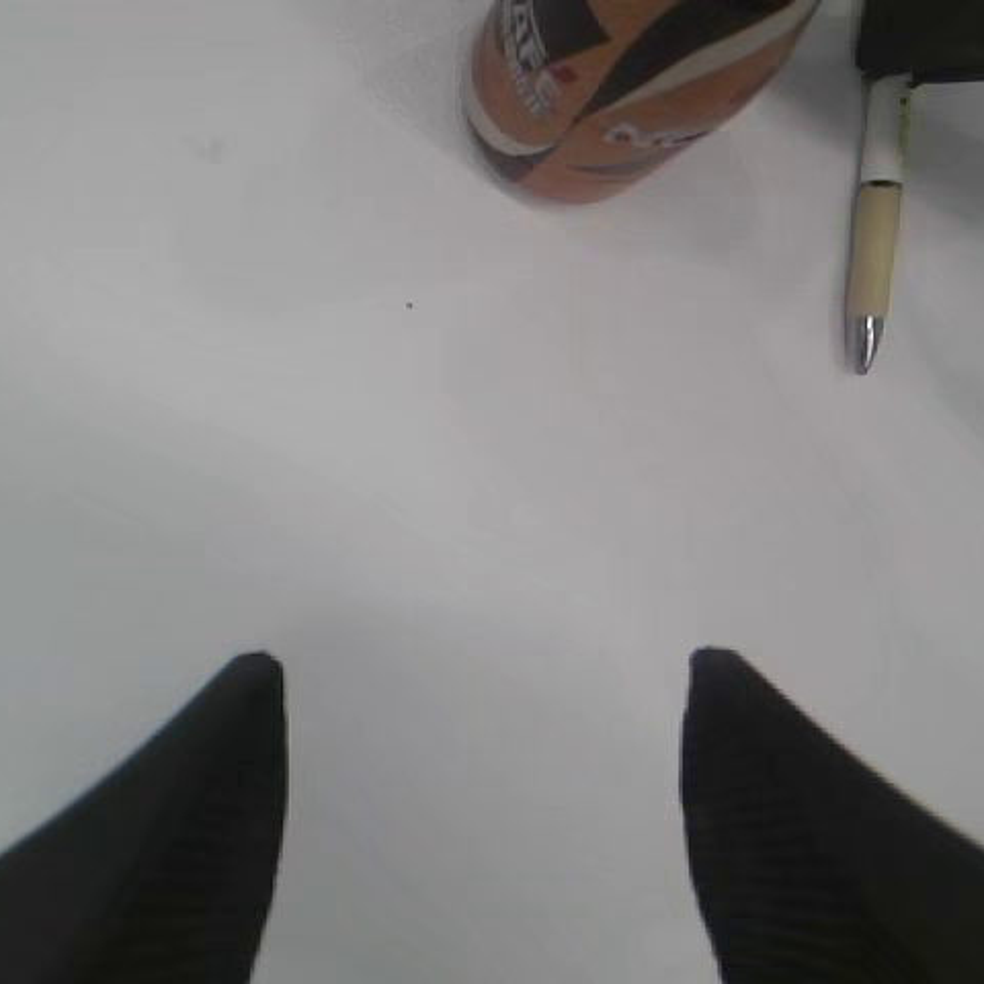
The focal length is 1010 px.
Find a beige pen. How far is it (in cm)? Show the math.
Position in the image: (888, 93)
Edge pixels: (861, 374), (891, 76)
Span in pixels = sqrt((891 - 861)^2 + (374 - 76)^2) = 300 px
True span ≈ 8.5 cm
Distance from the camera = focal length * true span / span in pixels = 1010 * 8.5 / 300 = 28.6 cm
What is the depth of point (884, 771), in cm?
30.0
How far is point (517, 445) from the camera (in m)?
0.271
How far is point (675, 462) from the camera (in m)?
0.283
